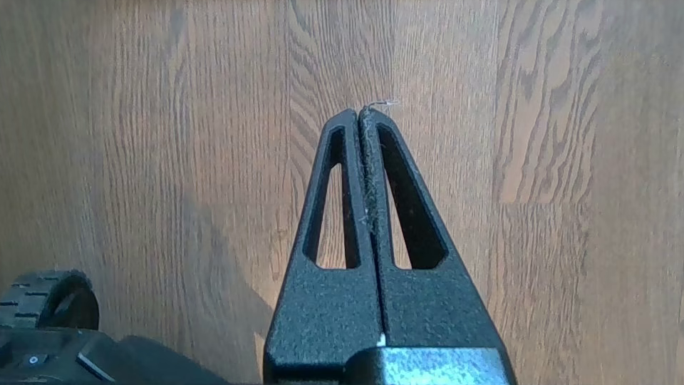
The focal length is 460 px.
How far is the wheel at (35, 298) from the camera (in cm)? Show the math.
Physical size: about 10.3 cm
Edges: (1, 297), (96, 300)
Size in pixels = sqrt((96 - 1)^2 + (300 - 297)^2) = 95 px
Distance from the camera = focal length * physical size / size in pixels = 460 * 10.3 / 95 = 49.9 cm
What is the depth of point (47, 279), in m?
0.509
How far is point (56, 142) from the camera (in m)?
0.570
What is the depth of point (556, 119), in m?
0.550
